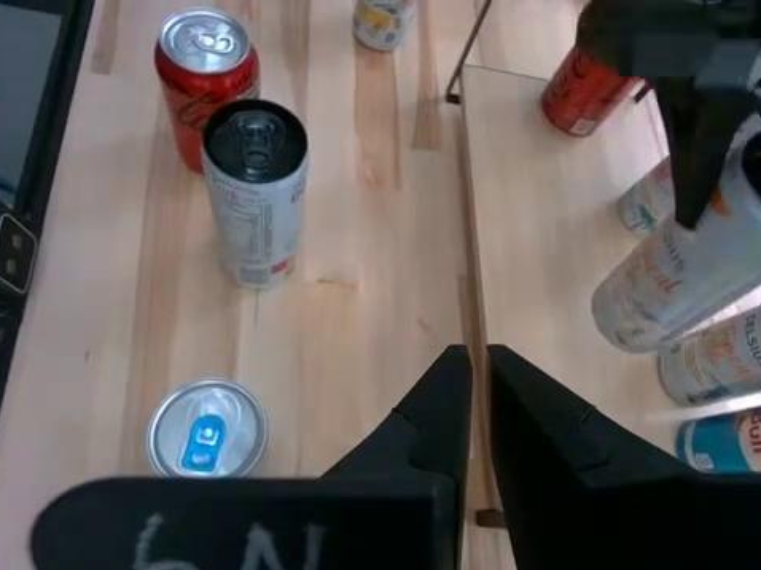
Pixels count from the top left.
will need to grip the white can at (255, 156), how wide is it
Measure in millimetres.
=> About 51 mm
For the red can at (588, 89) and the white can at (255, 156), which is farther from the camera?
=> The red can
